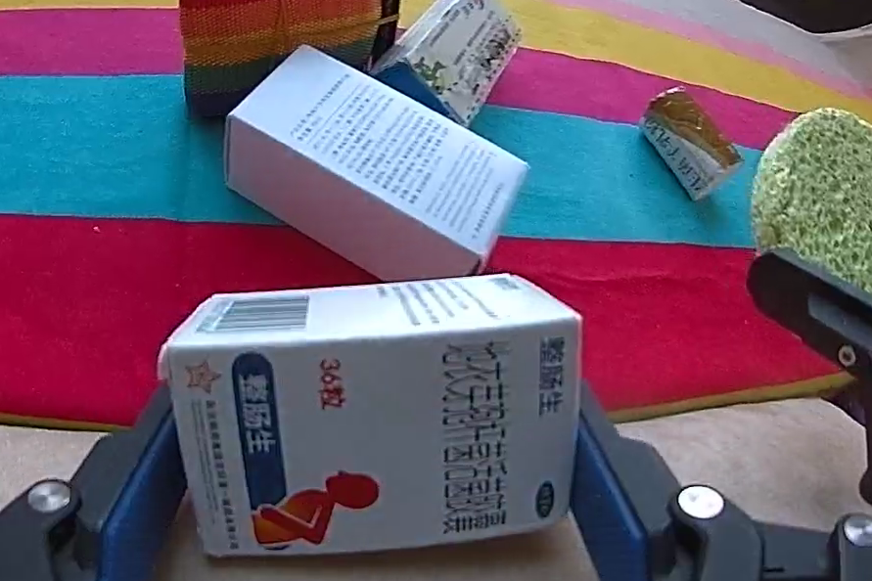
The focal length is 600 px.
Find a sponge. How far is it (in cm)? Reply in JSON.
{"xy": [840, 218], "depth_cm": 13.4}
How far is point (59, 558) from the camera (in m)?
0.063
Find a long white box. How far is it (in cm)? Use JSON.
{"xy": [370, 159], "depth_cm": 16.8}
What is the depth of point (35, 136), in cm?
18.9
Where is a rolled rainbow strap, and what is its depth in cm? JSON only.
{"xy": [287, 32], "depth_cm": 19.2}
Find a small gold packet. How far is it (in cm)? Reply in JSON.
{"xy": [688, 130], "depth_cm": 23.5}
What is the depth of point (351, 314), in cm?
10.6
